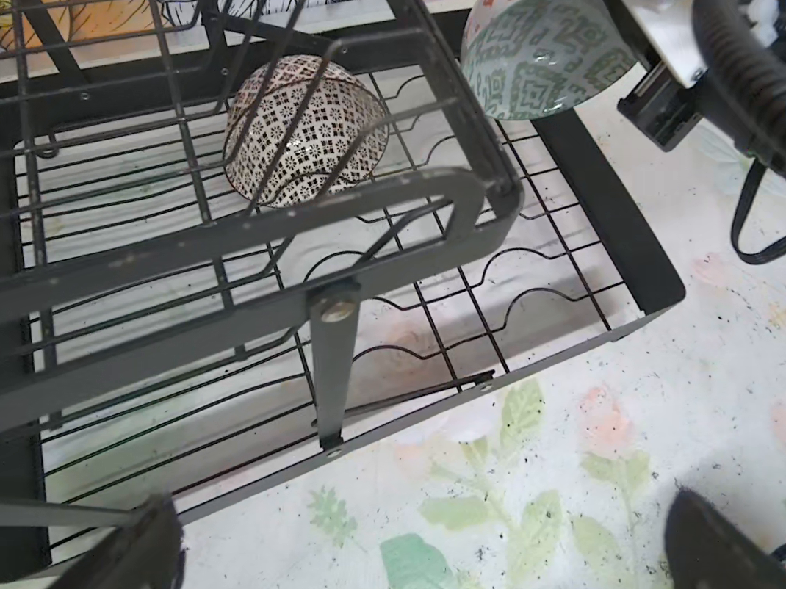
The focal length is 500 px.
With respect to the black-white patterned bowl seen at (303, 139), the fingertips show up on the right side of the frame.
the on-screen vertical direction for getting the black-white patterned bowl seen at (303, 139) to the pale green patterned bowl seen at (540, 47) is up
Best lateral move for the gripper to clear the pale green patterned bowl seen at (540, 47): left.
